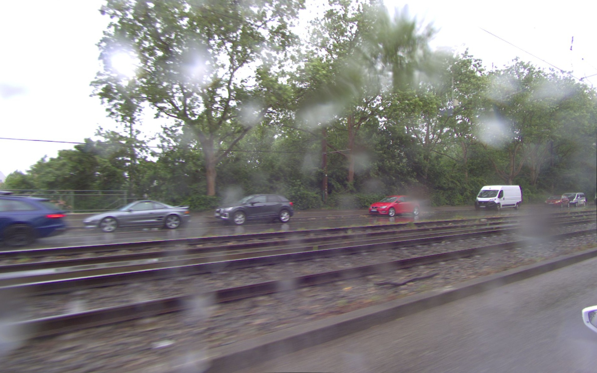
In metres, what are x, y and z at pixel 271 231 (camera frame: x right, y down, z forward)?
(-0.88, 1.26, 9.34)

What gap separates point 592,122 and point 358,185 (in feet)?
136

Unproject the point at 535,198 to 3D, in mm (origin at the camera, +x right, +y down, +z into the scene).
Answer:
(36932, 1481, 48126)

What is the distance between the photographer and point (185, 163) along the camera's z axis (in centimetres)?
1926

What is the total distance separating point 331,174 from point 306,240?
21.3m

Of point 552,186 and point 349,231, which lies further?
point 552,186

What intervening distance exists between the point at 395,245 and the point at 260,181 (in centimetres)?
1669

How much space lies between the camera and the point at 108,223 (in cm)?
1216

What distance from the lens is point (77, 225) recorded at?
9339 millimetres

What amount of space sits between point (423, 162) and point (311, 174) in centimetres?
1158

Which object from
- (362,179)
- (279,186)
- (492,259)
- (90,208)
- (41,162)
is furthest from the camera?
(362,179)

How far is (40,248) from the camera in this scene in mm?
6389

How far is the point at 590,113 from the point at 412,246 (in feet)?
160

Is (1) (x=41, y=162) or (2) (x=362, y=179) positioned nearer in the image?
(1) (x=41, y=162)

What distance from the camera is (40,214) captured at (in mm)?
8857

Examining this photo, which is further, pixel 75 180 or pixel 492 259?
pixel 75 180

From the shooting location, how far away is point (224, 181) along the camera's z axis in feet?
72.4

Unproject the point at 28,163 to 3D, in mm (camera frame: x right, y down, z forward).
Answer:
(-15198, -1365, 17102)

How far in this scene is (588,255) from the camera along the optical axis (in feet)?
23.5

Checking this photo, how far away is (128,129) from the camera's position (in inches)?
832

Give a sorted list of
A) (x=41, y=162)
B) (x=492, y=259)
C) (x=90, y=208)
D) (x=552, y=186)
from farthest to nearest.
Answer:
(x=552, y=186) > (x=41, y=162) > (x=90, y=208) > (x=492, y=259)

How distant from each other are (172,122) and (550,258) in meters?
23.4

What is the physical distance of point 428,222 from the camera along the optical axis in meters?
13.5
